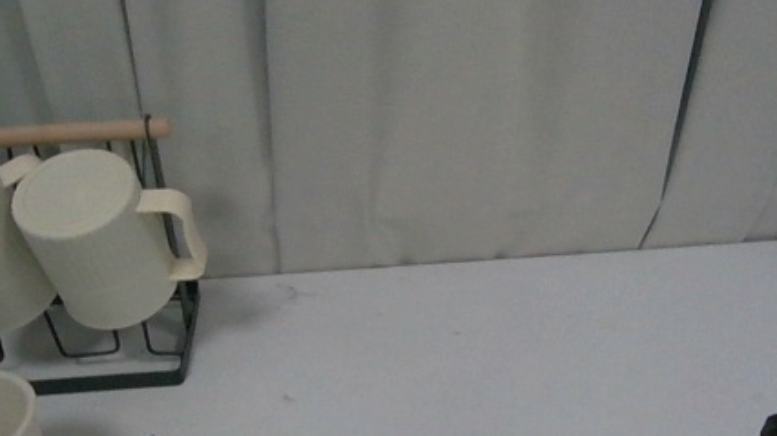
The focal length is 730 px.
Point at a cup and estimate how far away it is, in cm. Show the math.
Position in the image: (84, 214)
Edge pixels: (67, 152), (159, 307)
Size in the image = sqrt((159 - 67)^2 + (307 - 152)^2) = 180 px
True size ≈ 11.6 cm
Distance = focal length * true size / size in the image = 730 * 11.6 / 180 = 47.0 cm
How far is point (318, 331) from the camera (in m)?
0.586
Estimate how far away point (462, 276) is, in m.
0.658
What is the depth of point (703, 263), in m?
0.668
